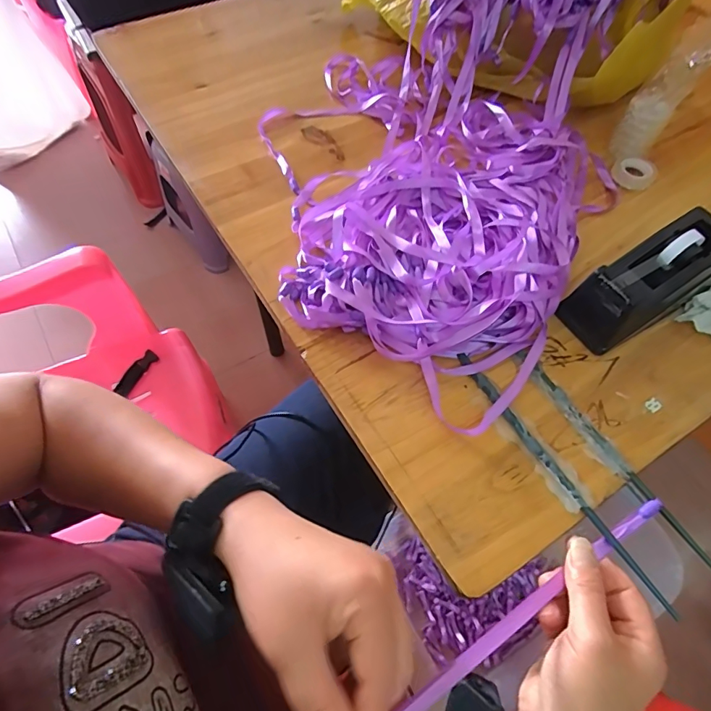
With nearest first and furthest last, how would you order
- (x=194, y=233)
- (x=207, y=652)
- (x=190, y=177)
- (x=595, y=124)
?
(x=207, y=652)
(x=190, y=177)
(x=595, y=124)
(x=194, y=233)

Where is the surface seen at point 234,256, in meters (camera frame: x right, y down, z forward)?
(-0.124, -0.102, 0.474)

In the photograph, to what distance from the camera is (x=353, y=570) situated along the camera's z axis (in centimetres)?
23.5

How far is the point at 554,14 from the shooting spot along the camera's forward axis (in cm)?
49.0

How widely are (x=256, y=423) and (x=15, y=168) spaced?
5.882 ft

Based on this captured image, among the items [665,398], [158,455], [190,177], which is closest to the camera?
[158,455]

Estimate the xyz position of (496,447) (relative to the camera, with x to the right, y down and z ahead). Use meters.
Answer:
(0.113, 0.074, 0.368)

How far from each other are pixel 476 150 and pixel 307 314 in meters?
0.298

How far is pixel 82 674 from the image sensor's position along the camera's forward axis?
202mm

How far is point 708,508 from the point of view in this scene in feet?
3.392

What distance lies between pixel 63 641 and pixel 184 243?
1418mm

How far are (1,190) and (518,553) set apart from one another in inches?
88.20

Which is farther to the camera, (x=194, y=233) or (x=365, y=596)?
(x=194, y=233)

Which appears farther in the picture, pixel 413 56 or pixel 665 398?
pixel 413 56

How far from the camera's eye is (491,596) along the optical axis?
919 millimetres

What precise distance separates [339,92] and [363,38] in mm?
171

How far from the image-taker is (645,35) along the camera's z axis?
0.490 metres

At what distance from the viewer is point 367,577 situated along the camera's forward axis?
23.2cm

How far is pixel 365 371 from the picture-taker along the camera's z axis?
403 mm

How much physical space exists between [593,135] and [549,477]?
0.455 m

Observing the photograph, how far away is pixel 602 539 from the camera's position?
33.4 centimetres

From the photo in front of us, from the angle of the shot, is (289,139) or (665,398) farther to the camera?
(289,139)

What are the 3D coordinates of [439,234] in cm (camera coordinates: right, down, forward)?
(8.2, -11.8, 44.9)
